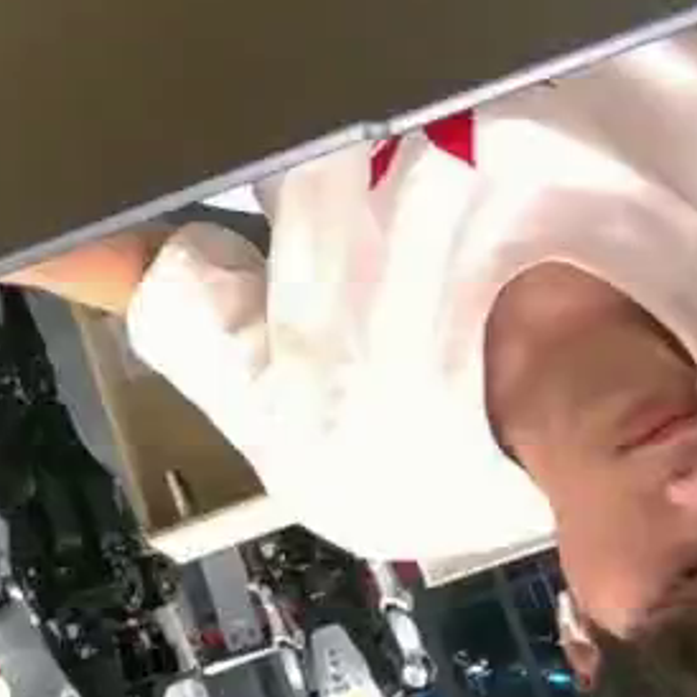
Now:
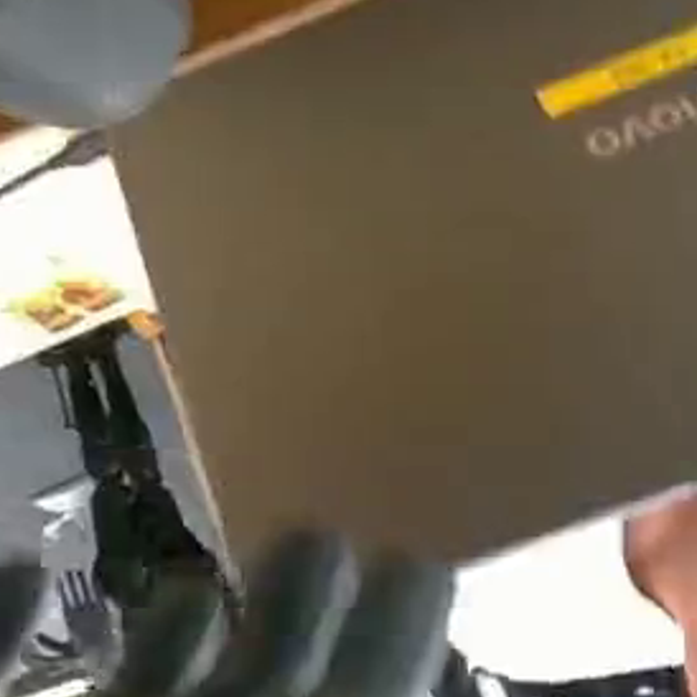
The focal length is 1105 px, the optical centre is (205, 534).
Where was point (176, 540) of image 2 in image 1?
[70, 453]
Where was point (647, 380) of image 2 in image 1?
[371, 3]
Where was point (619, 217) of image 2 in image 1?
out of view
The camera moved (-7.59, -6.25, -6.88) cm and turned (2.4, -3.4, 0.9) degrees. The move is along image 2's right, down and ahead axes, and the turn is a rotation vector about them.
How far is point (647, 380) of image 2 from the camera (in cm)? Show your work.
Match in image 1: (371, 3)
Lens distortion: small
With the camera's turn undone = (371, 3) rotated by (-2.4, 3.4, -0.9) degrees = (427, 51)
Shift in y = 51 - 380 = -329 px
Pixels from centre = 51 - 534 = -483 px
Depth = (focal length × move down - pixels from centre × move ahead) / shift = (1105 × (-6.25) - (-483) × (-6.88)) / (-329) = (-6906.25 - 3323.04) / (-329) = -10229.29 / (-329) = 31.1 cm
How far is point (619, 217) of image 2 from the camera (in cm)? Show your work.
Match in image 1: out of view, so can't triangulate
Depth ≈ 32.9 cm
